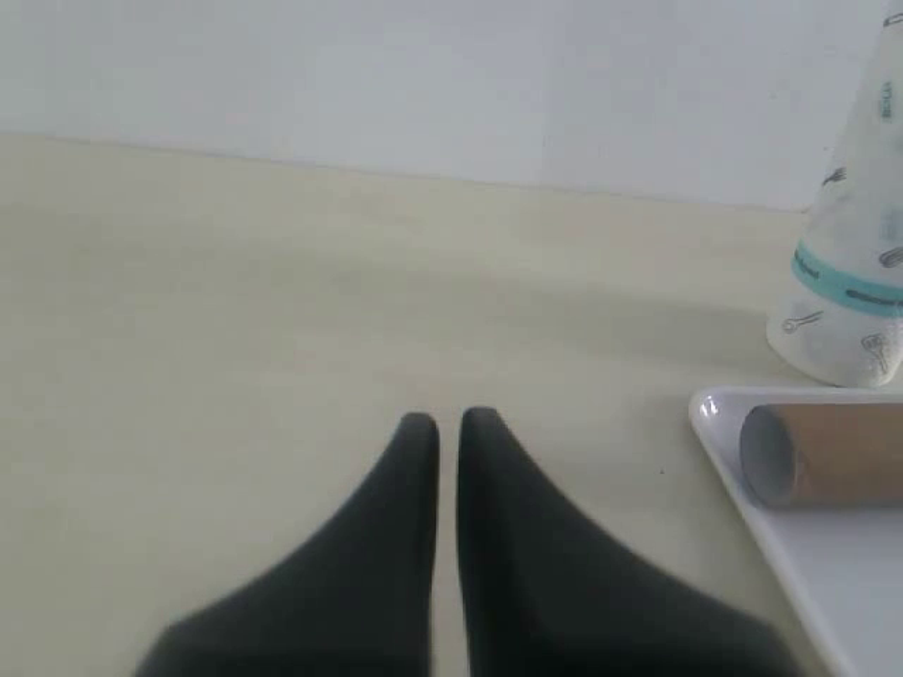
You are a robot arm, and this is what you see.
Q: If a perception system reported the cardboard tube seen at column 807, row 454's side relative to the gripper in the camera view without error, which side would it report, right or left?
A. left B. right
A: B. right
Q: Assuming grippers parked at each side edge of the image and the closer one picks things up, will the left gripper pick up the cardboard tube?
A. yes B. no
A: B. no
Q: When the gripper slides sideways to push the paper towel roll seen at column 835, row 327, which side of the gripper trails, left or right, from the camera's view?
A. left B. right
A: A. left
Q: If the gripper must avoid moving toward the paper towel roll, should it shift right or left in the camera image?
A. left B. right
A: A. left
